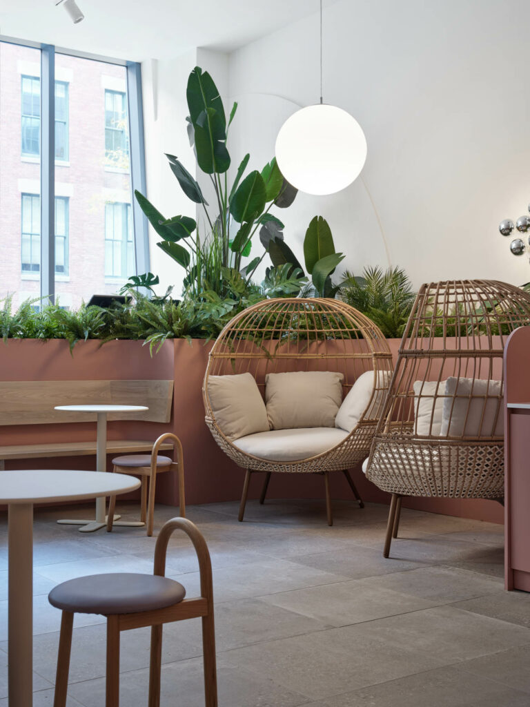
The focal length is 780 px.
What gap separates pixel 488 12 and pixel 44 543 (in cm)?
441

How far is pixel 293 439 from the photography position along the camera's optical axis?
4512 millimetres

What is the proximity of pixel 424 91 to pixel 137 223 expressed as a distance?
366 centimetres

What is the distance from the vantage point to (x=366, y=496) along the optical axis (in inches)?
210

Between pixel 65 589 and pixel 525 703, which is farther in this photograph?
pixel 525 703

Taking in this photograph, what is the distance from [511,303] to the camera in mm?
4348

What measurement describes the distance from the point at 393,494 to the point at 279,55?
4.93 meters

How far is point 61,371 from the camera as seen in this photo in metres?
5.20

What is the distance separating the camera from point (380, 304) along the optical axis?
5.57 metres

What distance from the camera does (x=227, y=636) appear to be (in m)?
2.59

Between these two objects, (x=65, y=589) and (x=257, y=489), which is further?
(x=257, y=489)

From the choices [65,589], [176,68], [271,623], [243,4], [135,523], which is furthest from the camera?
[176,68]

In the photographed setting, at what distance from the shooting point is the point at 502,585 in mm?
3268

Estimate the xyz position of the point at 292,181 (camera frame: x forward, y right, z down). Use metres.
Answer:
(5.55, 0.19, -1.23)

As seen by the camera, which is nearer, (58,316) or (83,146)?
(58,316)

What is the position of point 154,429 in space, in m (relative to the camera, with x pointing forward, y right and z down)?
(5.32, -0.75, 0.52)

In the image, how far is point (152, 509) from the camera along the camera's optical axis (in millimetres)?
4184

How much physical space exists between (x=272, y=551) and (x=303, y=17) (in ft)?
16.6

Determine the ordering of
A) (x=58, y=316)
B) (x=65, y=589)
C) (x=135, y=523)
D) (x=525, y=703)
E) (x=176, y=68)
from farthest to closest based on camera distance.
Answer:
(x=176, y=68) > (x=58, y=316) > (x=135, y=523) > (x=525, y=703) > (x=65, y=589)

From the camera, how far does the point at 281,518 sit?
4.71 metres

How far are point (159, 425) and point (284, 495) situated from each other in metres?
1.00

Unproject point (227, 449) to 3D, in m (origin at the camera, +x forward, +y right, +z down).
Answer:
(4.64, -0.22, 0.57)

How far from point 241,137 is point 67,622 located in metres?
6.61
